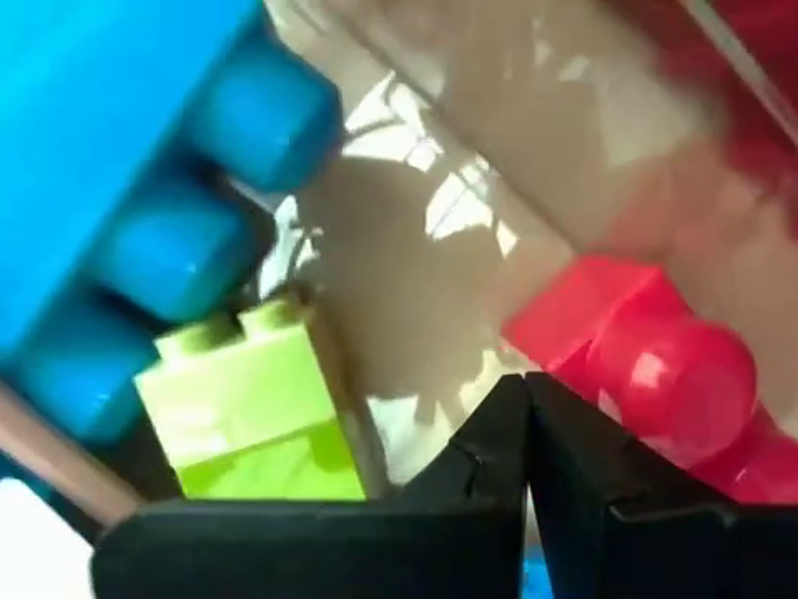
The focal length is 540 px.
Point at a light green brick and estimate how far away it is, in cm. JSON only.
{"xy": [233, 390], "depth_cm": 10.0}
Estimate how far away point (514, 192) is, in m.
0.139
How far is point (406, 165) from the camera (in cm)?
13.2
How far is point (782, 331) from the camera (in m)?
0.164
